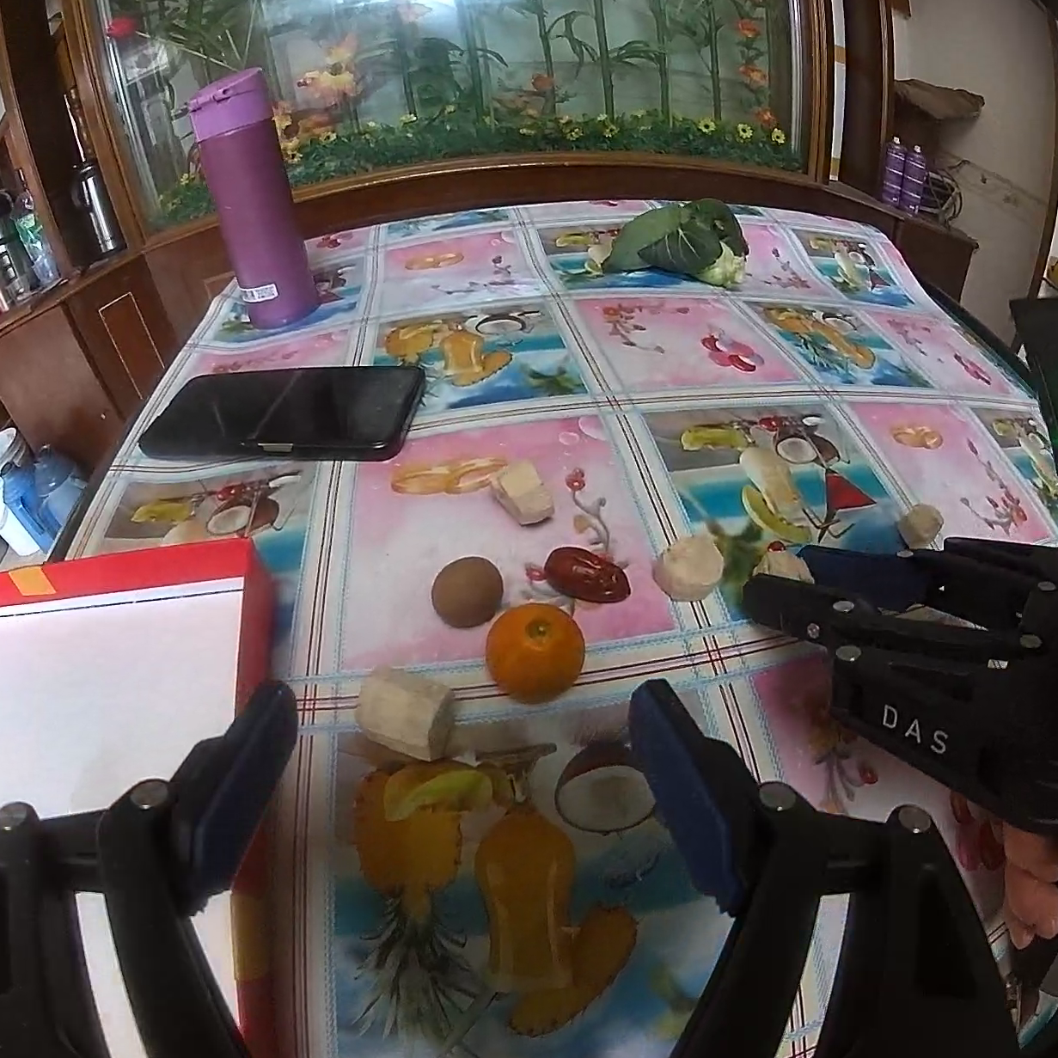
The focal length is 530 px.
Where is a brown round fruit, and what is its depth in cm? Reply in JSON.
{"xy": [467, 591], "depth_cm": 18.1}
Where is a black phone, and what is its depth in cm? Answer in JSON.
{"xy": [338, 412], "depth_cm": 27.1}
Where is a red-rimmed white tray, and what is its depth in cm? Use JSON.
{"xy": [61, 684], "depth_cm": 17.3}
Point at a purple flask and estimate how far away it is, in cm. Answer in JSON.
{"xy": [271, 281], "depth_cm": 36.3}
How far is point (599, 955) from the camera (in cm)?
11.2
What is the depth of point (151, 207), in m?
0.975
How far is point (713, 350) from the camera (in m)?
0.299
